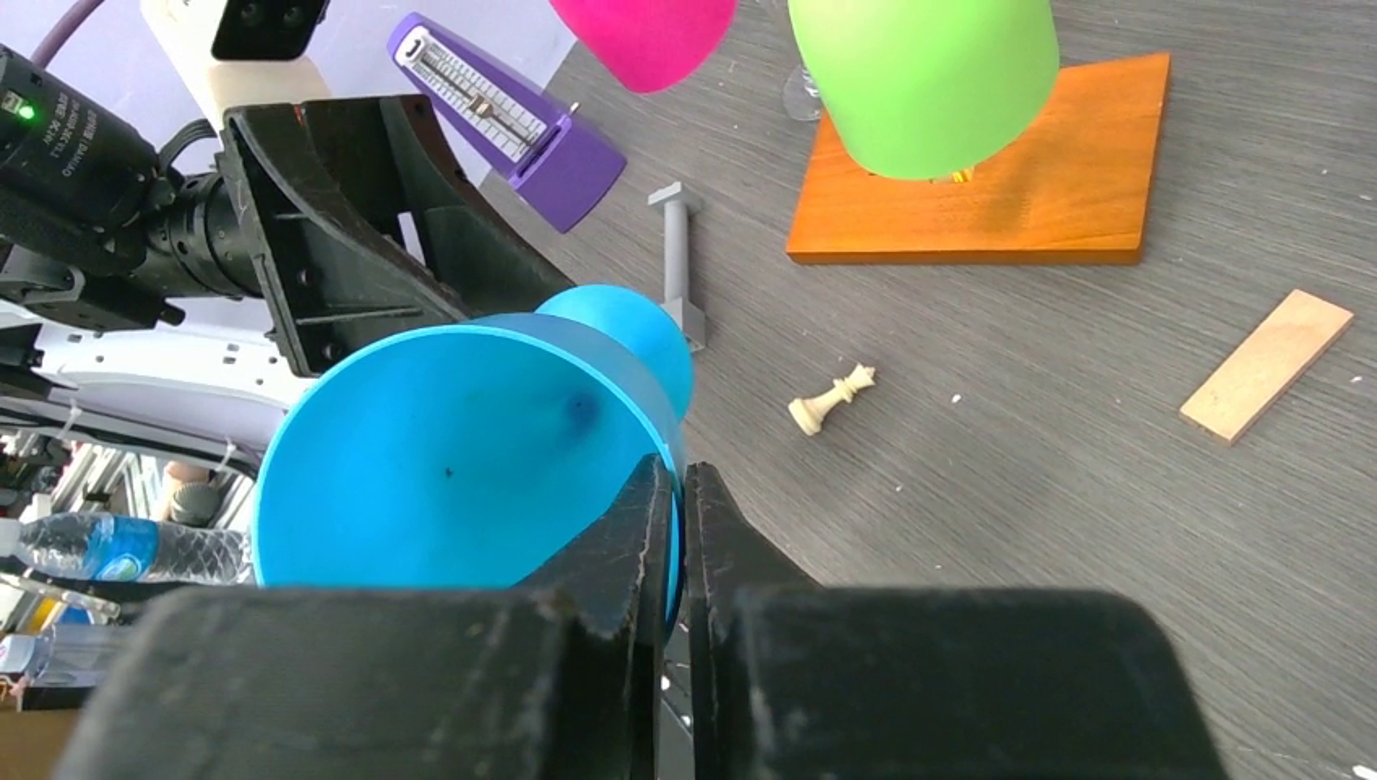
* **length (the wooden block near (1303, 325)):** 75 mm.
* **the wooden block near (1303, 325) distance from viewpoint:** 317 mm.
